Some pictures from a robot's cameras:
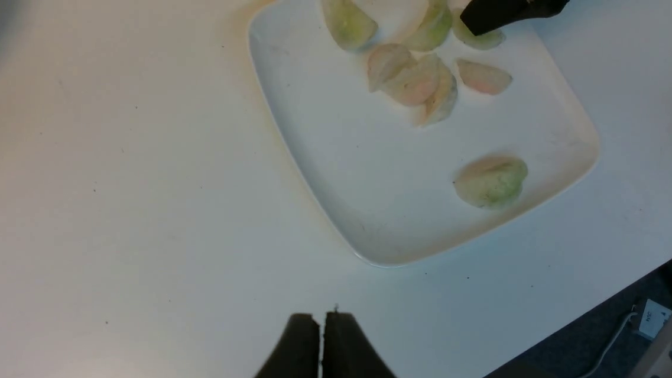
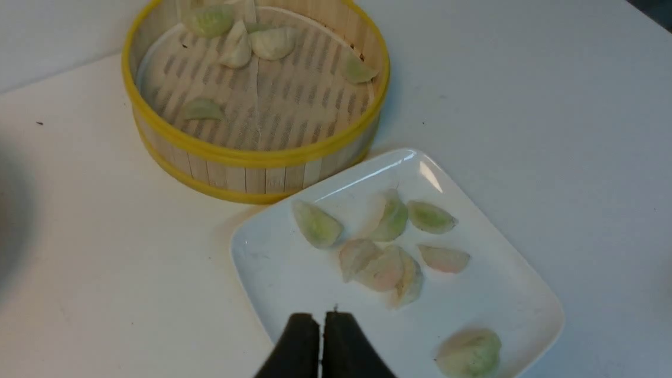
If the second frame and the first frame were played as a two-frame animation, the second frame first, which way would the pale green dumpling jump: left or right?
Right.

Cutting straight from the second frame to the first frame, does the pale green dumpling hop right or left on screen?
Right.

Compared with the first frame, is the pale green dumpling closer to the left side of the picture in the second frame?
Yes.

